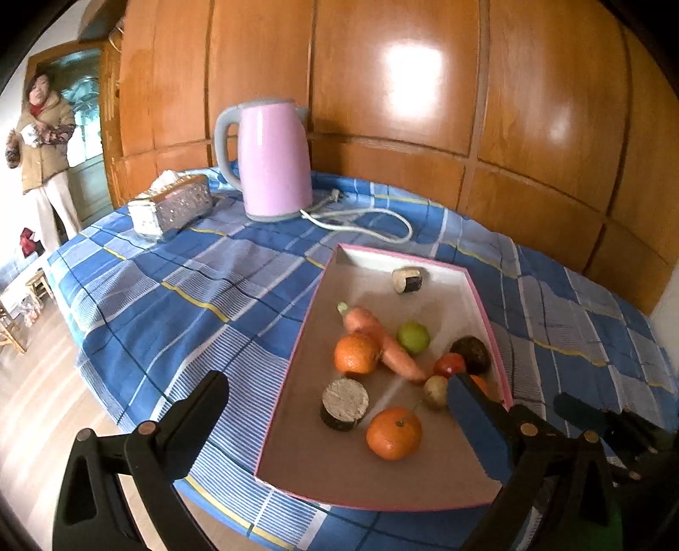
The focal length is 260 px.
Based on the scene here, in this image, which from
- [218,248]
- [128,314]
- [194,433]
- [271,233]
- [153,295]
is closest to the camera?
[194,433]

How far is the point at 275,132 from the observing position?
1.267 feet

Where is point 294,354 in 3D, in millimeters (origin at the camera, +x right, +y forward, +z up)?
(-33, 200, -47)

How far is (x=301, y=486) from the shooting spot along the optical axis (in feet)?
0.467

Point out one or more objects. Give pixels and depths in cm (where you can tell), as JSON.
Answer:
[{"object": "white cable", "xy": [365, 221]}, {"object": "person", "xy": [43, 140]}, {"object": "carrot", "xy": [382, 339], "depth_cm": 22.3}, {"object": "pink-rimmed tray", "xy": [331, 462], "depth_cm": 15.9}, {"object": "silver tissue box", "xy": [170, 206], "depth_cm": 41.7}, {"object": "pink kettle", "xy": [274, 159], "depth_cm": 41.6}]

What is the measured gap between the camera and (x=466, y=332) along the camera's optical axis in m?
0.273

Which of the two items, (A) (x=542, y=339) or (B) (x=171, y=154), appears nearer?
(A) (x=542, y=339)

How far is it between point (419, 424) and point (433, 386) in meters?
0.046

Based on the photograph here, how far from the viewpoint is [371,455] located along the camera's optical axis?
0.540ft

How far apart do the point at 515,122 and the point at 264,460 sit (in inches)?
25.79

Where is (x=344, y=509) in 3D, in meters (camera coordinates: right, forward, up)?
(0.005, 0.138, -0.151)

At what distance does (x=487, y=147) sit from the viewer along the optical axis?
1.362 feet

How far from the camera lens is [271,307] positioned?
0.955 feet

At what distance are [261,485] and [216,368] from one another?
0.116 m

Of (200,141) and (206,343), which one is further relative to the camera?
(200,141)

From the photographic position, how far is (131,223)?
0.515 meters

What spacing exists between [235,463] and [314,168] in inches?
24.72

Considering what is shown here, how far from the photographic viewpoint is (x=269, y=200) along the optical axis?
45.9 cm
